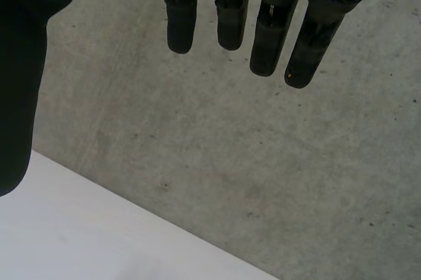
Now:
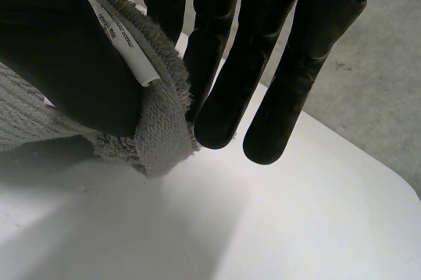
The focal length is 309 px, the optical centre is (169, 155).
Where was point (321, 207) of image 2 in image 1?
out of view
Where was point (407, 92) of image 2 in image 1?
[303, 232]
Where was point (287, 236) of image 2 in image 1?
out of view
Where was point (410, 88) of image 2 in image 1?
[305, 228]
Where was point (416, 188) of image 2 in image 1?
out of view
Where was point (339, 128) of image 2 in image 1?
[259, 263]
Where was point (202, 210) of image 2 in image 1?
out of view
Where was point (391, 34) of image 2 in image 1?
[282, 190]
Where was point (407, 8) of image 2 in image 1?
[287, 172]
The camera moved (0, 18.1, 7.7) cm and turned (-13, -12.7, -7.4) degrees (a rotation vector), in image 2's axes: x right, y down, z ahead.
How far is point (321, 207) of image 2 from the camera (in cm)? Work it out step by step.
Match in image 1: out of view, so can't triangulate
Depth by eye: about 30.5 cm
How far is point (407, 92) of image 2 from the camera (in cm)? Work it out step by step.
Match in image 1: (303, 232)
Lens distortion: small
Corrected for the turn = (303, 232) rotated by (13, 12.7, 7.4) degrees = (379, 188)
Disparity in y = 188 - 92 = 96 px
Pixels from centre = 188 - 155 = 33 px
Depth = (focal length * move down - pixels from centre * move ahead) / disparity = (309 * 18.1 - 33 * 7.7) / 96 = (5592.9 - 254.1) / 96 = 5338.8 / 96 = 55.6 cm
